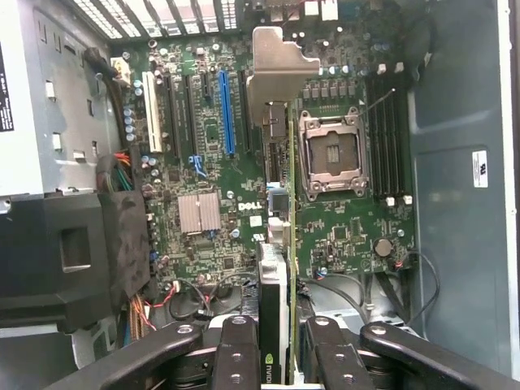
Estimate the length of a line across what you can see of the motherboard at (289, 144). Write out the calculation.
Actual size: about 30.3 cm
Edge pixels: (140, 158), (406, 134)
Apparent size = sqrt((406 - 140)^2 + (158 - 134)^2) = 267 px
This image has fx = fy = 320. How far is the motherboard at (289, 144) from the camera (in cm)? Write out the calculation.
Distance from the camera = focal length * actual size / apparent size = 320 * 30.3 / 267 = 36.3 cm
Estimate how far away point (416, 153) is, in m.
0.360
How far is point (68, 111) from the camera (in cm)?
26.0
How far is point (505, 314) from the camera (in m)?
0.242
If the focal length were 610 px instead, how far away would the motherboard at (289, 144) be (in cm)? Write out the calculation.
Distance from the camera = focal length * actual size / apparent size = 610 * 30.3 / 267 = 69.2 cm
